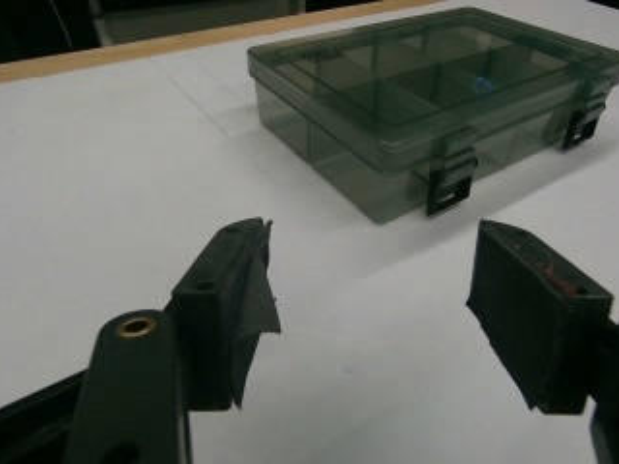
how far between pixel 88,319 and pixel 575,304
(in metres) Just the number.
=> 0.247
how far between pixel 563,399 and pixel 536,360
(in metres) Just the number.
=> 0.008
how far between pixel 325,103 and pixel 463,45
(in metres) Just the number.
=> 0.245
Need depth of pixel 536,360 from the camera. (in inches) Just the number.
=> 3.0
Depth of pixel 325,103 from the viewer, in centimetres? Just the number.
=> 29.3
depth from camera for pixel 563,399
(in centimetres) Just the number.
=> 7.3
